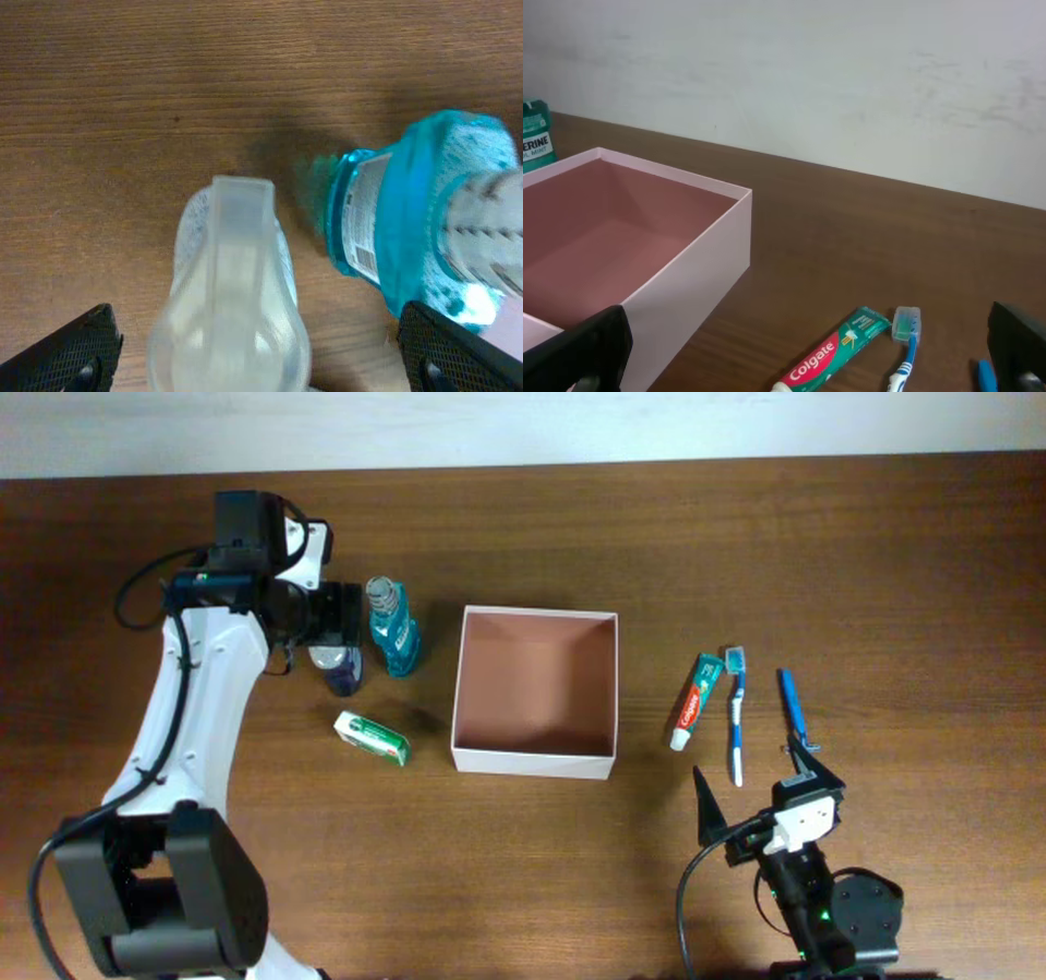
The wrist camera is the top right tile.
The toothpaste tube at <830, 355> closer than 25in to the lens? Yep
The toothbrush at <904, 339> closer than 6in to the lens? Nope
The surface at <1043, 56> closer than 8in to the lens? Nope
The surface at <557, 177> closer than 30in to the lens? Yep
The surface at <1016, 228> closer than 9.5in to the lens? Nope
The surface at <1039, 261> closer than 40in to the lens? Yep
